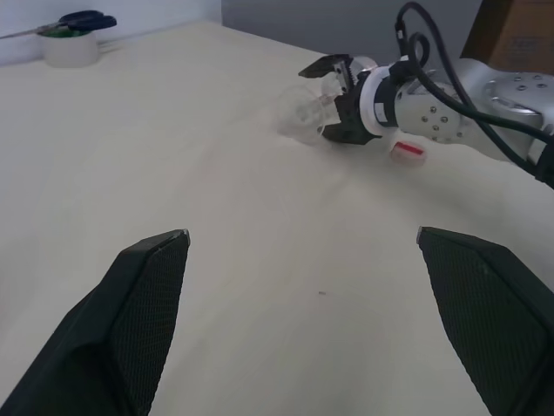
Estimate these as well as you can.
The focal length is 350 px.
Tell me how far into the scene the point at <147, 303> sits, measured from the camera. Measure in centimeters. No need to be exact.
About 7 centimeters.

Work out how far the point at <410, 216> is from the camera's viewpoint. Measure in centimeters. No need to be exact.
About 32 centimeters.

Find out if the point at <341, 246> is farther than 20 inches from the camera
No.

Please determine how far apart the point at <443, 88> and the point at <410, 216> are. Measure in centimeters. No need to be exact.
About 12 centimeters.

